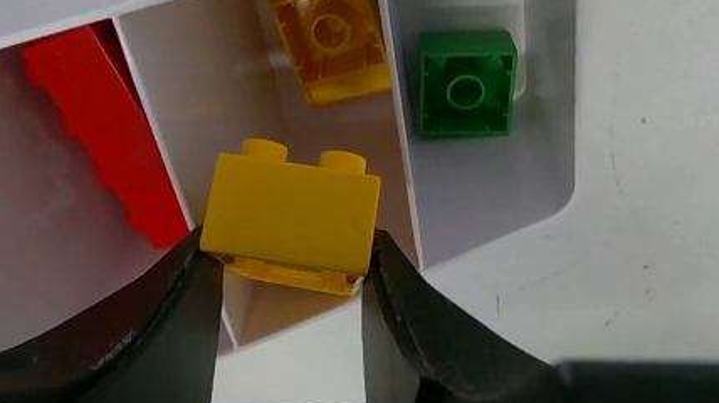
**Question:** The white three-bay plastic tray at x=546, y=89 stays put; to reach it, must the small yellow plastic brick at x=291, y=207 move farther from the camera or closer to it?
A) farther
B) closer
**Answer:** A)

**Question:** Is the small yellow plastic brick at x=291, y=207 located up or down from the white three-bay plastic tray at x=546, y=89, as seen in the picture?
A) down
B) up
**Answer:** A)

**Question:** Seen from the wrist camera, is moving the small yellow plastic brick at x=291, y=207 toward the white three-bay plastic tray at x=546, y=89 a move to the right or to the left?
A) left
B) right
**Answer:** B)

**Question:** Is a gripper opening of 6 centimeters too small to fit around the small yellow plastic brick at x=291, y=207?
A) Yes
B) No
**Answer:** B)

